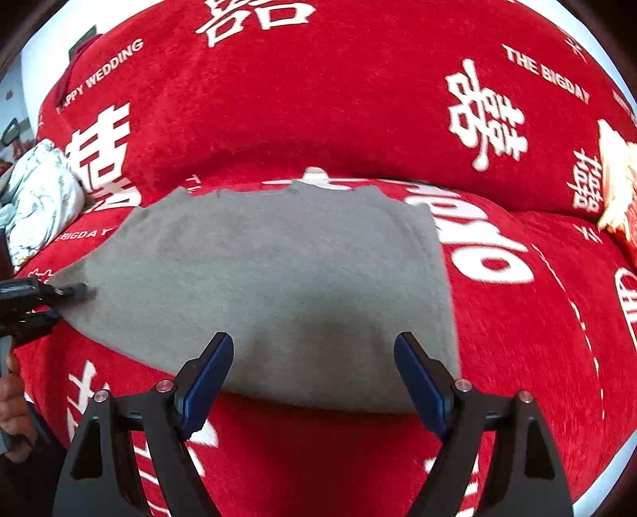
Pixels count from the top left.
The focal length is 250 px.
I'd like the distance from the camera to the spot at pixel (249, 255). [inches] 9.3 in
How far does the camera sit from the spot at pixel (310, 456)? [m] 0.114 m
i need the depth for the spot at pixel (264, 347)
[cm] 16.2 cm
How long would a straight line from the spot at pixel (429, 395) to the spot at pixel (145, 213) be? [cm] 42.6 cm
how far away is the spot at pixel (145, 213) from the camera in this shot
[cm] 32.4 cm
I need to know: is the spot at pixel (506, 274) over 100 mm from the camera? Yes
